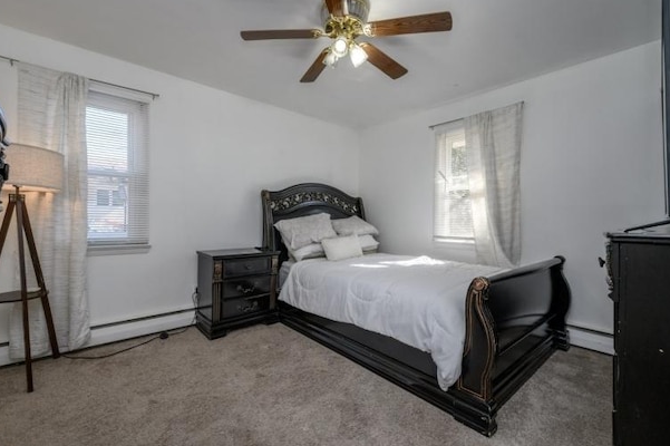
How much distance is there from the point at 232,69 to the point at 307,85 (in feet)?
2.47

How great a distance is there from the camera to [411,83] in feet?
10.3

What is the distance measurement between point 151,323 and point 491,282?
2.92 metres

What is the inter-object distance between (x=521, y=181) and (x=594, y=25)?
4.32 feet

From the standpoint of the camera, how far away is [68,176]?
7.88 feet

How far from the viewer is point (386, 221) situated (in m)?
4.32

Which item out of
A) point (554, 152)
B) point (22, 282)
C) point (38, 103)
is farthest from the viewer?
point (554, 152)

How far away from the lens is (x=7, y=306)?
2.22 metres

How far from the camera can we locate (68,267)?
239 cm

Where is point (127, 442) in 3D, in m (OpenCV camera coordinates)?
(-1.04, 1.09, 1.46)

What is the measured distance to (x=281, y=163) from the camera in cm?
385

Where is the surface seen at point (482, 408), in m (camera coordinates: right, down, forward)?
(0.78, 0.98, 1.60)

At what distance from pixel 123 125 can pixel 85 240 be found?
110 centimetres

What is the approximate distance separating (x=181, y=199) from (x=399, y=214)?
270 centimetres

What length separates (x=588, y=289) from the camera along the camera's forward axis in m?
2.71

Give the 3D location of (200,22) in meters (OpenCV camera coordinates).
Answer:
(-0.99, -1.46, 2.21)

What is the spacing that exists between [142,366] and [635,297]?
2804mm

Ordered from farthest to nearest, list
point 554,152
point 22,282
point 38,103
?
1. point 554,152
2. point 38,103
3. point 22,282

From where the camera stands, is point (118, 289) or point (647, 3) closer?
point (647, 3)

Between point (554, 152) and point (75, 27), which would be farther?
point (554, 152)

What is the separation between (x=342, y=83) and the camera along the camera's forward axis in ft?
10.4

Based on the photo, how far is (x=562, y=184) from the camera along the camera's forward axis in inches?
113

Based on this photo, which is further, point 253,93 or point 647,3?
point 253,93
